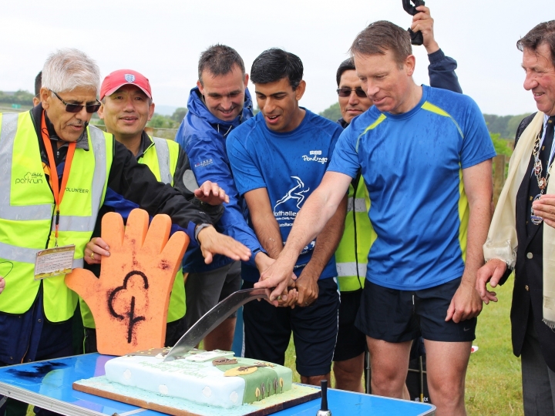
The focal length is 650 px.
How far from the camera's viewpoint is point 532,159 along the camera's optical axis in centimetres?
321

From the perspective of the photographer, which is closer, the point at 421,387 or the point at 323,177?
the point at 323,177

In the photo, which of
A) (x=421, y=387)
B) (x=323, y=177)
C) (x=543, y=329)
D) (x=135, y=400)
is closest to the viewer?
(x=135, y=400)

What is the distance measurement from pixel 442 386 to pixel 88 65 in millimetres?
2483

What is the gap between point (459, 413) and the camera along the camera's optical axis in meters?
3.22

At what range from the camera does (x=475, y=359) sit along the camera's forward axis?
22.4 feet

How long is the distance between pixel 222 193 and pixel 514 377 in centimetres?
397

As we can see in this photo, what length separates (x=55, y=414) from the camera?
3.55 metres

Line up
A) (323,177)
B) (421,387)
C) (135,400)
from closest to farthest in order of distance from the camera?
(135,400) < (323,177) < (421,387)

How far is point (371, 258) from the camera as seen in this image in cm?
355

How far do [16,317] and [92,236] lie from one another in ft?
2.03

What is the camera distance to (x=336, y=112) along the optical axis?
8.60 metres

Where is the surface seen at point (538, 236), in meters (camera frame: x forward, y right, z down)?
(3.06, 1.23, 0.13)

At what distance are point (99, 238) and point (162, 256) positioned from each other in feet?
1.34

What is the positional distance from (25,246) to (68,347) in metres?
0.65

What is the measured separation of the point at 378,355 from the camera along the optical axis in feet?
11.4

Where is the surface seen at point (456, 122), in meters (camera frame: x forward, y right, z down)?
(3.28, 0.91, -0.43)

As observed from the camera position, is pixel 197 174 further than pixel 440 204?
Yes

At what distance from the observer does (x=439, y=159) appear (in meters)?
3.26

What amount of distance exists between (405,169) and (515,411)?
2.91m

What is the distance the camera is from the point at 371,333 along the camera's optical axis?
3.50 metres

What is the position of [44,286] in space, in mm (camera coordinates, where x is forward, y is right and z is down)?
(3331, -1213, 407)

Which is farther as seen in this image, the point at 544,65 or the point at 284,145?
the point at 284,145
